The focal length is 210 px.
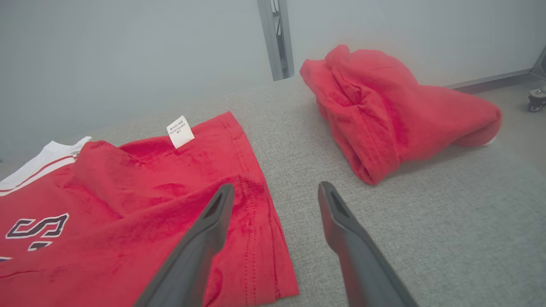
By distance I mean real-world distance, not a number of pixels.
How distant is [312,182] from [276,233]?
5.6cm

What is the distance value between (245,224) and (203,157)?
9.6cm

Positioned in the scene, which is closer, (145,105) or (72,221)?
(72,221)

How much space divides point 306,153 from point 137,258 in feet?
0.546

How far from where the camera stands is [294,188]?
18.4cm

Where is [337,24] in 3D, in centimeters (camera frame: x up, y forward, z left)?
(38.9, 54.6, -17.3)

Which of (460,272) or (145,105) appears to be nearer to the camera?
(460,272)

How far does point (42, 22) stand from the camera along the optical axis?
0.443 metres

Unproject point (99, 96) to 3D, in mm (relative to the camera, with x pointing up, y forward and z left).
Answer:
(210, 570, 481)

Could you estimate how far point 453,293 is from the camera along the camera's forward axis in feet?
0.381

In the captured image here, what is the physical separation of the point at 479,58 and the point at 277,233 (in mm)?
925

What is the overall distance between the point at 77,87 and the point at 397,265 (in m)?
0.786

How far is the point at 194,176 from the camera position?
208mm

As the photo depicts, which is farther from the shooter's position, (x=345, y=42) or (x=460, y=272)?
(x=345, y=42)

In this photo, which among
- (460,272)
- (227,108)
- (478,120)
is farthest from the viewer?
(227,108)

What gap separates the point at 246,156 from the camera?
215mm

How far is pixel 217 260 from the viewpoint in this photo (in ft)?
0.467

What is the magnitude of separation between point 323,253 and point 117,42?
0.659 m

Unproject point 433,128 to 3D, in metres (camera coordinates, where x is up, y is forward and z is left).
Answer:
(0.032, 0.151, -0.118)

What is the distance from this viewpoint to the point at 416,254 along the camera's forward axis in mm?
133

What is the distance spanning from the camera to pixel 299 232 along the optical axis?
0.516 ft

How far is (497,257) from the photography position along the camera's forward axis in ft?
0.398

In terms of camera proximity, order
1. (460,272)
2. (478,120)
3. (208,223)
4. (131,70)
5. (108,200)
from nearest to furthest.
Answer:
(208,223)
(460,272)
(478,120)
(108,200)
(131,70)
